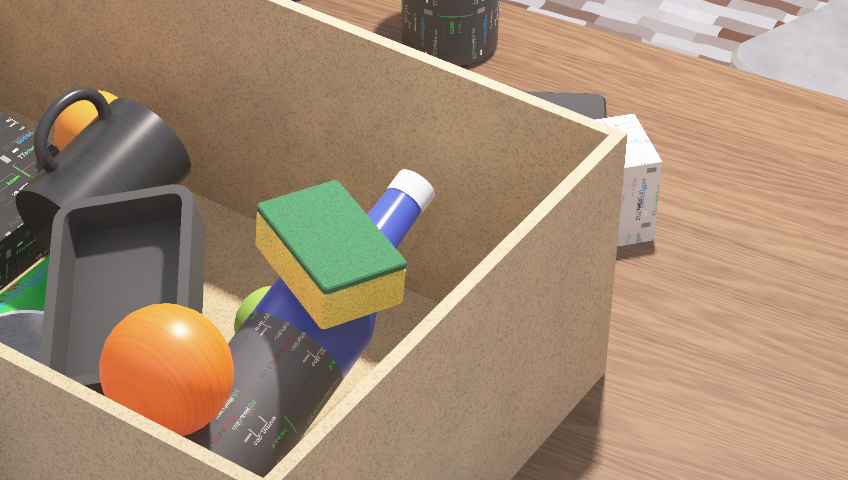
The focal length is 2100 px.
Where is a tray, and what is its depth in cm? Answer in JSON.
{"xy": [117, 270], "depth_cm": 143.7}
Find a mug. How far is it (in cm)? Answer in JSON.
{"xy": [99, 158], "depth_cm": 150.2}
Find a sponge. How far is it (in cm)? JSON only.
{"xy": [330, 254], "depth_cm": 134.3}
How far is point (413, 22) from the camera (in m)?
1.818
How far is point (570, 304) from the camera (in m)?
1.431
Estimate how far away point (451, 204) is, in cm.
152.7
